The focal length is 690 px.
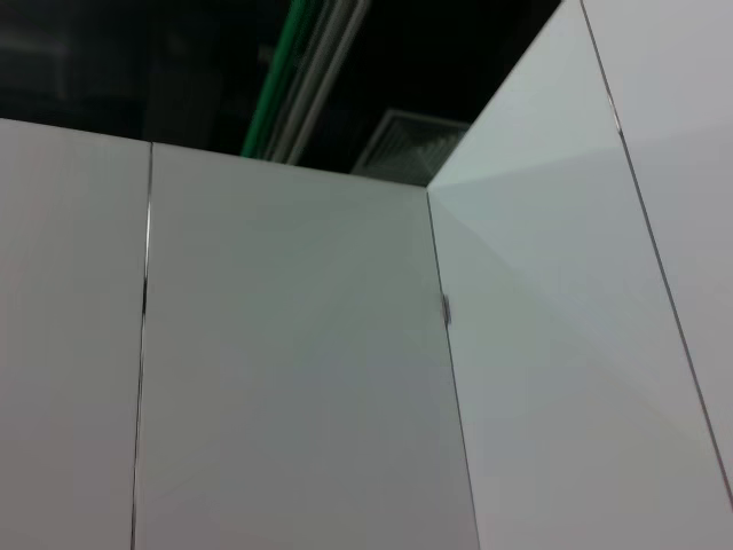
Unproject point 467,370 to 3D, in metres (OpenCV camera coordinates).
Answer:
(0.120, 0.120, 0.884)

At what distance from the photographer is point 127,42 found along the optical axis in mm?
2734

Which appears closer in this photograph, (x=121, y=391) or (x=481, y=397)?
(x=121, y=391)

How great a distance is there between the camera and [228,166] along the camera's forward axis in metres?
0.913

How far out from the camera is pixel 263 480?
0.745 m

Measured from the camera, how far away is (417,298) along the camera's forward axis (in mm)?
947

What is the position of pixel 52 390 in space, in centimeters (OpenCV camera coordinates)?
(-31.9, 11.2, 69.5)

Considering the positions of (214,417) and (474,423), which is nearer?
(214,417)

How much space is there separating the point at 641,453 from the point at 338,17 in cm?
197.9

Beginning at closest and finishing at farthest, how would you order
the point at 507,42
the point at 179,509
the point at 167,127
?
the point at 179,509 < the point at 507,42 < the point at 167,127

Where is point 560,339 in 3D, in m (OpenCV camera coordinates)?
(0.192, 0.065, 0.715)

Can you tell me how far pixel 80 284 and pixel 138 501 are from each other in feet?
0.784

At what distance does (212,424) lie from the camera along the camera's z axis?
748 millimetres

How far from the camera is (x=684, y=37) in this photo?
593mm

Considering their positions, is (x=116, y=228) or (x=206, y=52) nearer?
(x=116, y=228)

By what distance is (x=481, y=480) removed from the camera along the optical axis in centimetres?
83.4

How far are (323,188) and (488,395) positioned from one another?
1.185ft

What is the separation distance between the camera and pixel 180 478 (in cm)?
70.9

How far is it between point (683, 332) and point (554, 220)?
210 mm

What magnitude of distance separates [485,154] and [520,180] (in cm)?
10.1

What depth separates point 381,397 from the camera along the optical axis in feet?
2.799

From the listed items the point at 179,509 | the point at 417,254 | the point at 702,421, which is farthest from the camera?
the point at 417,254

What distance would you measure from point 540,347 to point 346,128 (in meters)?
2.581
